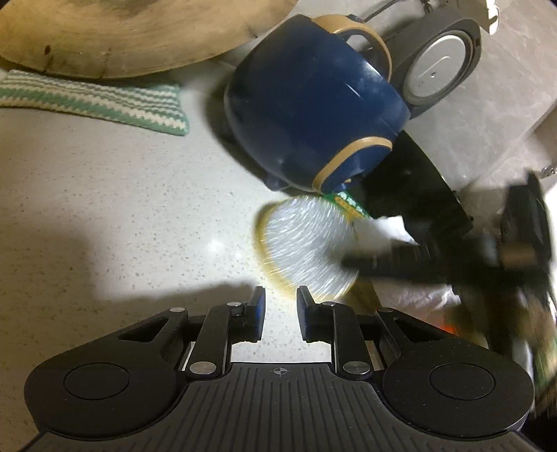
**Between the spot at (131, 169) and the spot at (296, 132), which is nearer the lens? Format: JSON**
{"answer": "spot at (131, 169)"}

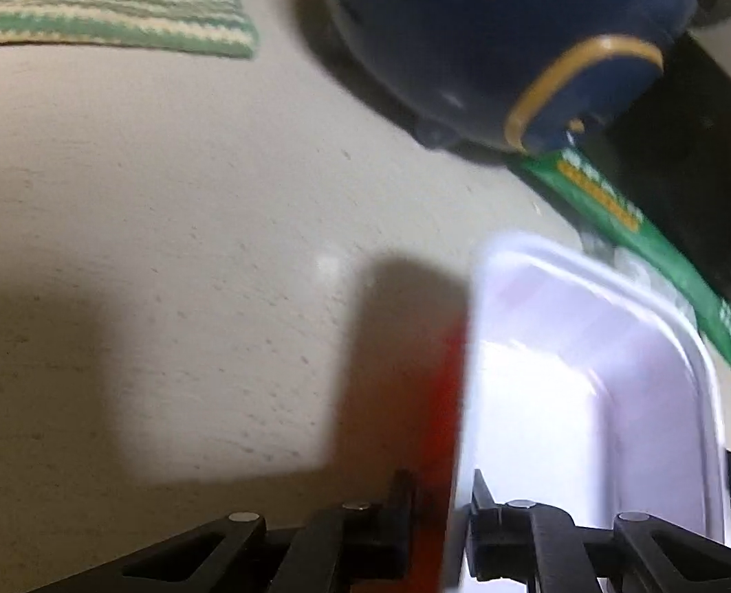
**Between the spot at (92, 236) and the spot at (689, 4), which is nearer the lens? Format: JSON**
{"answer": "spot at (92, 236)"}

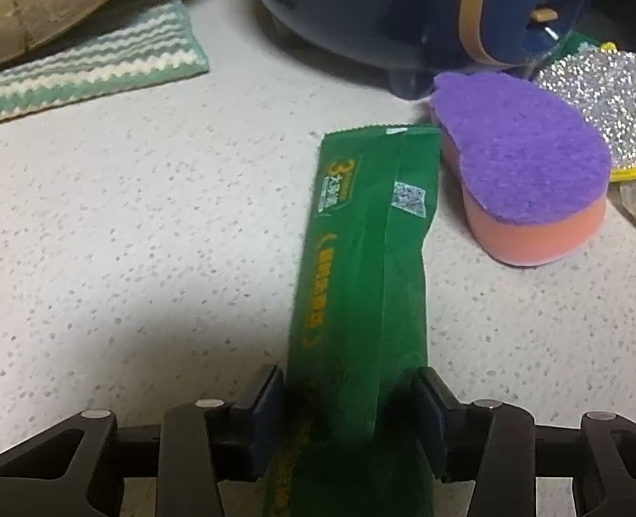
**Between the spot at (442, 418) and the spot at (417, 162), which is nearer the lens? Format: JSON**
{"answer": "spot at (442, 418)"}

